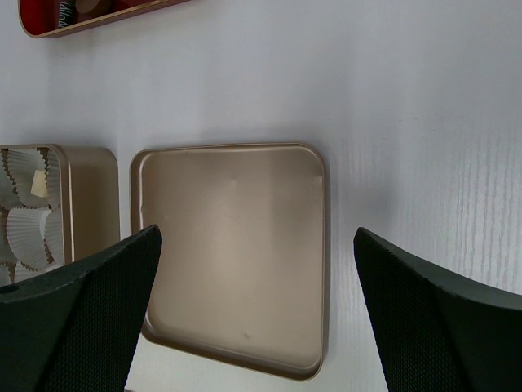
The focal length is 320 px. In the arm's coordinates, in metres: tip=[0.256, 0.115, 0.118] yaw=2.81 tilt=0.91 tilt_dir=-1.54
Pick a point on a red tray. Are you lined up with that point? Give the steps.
Red tray: at (38, 14)
Spot straight below the gripper: (315, 214)
Gap right in the picture ≈ -0.306 m
Gap up in the picture ≈ 0.206 m
Picture right, in the arm's axes = (cos(yaw), sin(yaw)) = (cos(2.81), sin(2.81)) = (-0.946, 0.326)
Picture up, in the arm's axes = (-sin(yaw), cos(yaw)) = (-0.326, -0.946)
Move = gap right × picture right + gap up × picture up = -0.306 × (-0.946, 0.326) + 0.206 × (-0.326, -0.946) = (0.222, -0.295) m
Goal = tip + move = (0.256, 0.115) + (0.222, -0.295) = (0.478, -0.180) m
Distance to move = √(0.222² + (-0.295)²) = 0.369 m
Lined up (within 0.02 m)? 0.369 ≥ 0.02, so no
